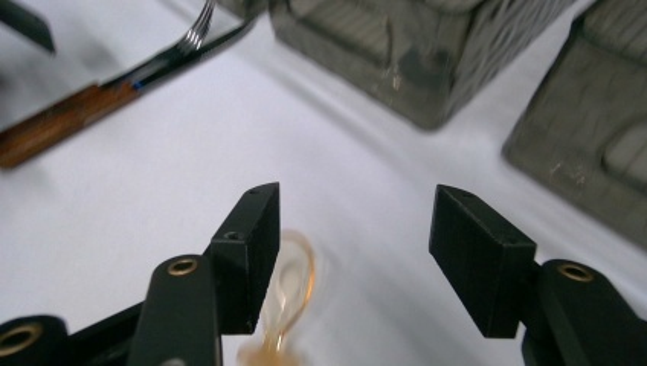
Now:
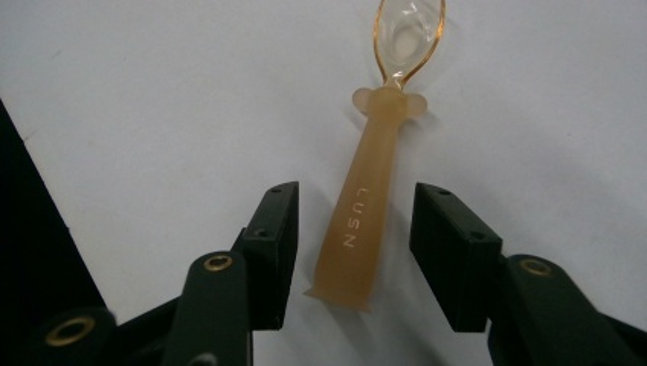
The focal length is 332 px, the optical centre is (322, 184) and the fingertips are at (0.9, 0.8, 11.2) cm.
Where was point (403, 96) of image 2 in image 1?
[280, 357]
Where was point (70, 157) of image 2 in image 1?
out of view
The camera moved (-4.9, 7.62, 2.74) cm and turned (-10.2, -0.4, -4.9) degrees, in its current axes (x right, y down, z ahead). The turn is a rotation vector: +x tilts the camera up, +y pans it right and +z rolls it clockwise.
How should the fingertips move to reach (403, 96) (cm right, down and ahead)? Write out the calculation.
Same point in image 1: (280, 357)
Lens distortion: small
Without the rotation = (280, 357) rotated by (10.2, 0.4, 4.9) degrees = (274, 284)
Shift in y = 284 - 96 = 188 px
Pixels from centre = 284 - 184 = 100 px
Depth = (focal length · move down - pixels from centre · move ahead) / shift = (332 · 7.62 - 100 · 2.74) / 188 = (2529.84 - 274) / 188 = 2255.84 / 188 = 12.0 cm
Right of the camera = (x - centre x) · depth / focal length = (403 - 322) · 12.0 / 332 = 2.9 cm
Down from the camera = (y - centre y) · depth / focal length = (96 - 184) · 12.0 / 332 = -3.2 cm
Offset = (right, down, depth) - fingertips = (2.9, -3.2, 12.0) - (0.9, 0.8, 11.2) = (2.0, -4.0, 0.8) cm
If I closed now, would that point be between the fingertips? no
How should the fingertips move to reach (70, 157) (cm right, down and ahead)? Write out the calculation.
Same point in image 1: out of view, so can't triangulate
Depth by eye ≈ 13.6 cm
Right of the camera = (x - centre x) · depth / focal length = (70 - 322) · 13.6 / 332 = -10.3 cm
Down from the camera = (y - centre y) · depth / focal length = (157 - 184) · 13.6 / 332 = -1.1 cm
Offset = (right, down, depth) - fingertips = (-10.3, -1.1, 13.6) - (0.9, 0.8, 11.2) = (-11.2, -1.9, 2.4) cm
If I closed now, would that point be between the fingertips? no
